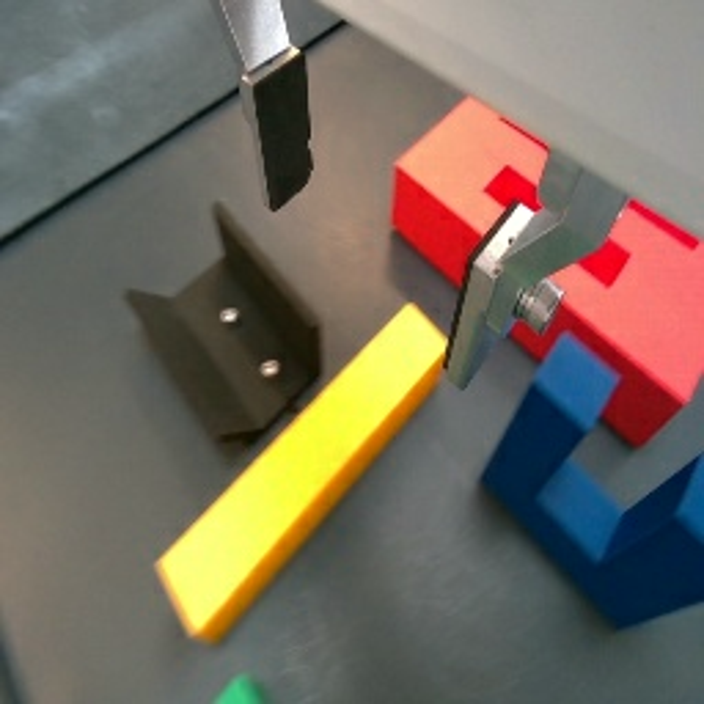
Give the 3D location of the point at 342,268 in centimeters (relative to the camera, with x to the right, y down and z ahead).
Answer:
(-0.2, -5.3, 36.6)

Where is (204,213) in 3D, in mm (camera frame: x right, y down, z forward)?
(-129, -96, 395)

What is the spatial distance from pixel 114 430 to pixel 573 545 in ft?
1.00

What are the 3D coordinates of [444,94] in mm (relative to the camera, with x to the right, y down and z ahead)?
(110, -211, 468)

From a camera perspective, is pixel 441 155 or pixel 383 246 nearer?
pixel 441 155

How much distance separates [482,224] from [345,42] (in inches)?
12.08

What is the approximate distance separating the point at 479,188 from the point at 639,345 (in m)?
0.14

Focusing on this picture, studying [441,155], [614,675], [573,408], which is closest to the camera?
[573,408]

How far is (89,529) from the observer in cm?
27.5

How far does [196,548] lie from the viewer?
0.768 feet

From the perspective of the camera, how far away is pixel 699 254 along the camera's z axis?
29.9 centimetres

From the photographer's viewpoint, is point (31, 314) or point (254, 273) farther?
point (31, 314)

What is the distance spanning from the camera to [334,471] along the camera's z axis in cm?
25.2

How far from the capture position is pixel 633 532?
0.21m

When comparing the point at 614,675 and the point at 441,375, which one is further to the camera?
the point at 441,375

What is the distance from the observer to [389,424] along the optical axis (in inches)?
10.97

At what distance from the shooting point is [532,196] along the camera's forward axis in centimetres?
34.3

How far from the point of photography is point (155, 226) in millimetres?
388

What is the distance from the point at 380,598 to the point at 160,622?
131 mm

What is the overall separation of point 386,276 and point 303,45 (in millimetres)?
279

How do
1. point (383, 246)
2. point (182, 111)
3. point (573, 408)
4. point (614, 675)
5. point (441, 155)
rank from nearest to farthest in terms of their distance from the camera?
point (573, 408) → point (614, 675) → point (441, 155) → point (383, 246) → point (182, 111)

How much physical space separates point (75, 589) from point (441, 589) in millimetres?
223

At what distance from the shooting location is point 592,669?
24.1cm
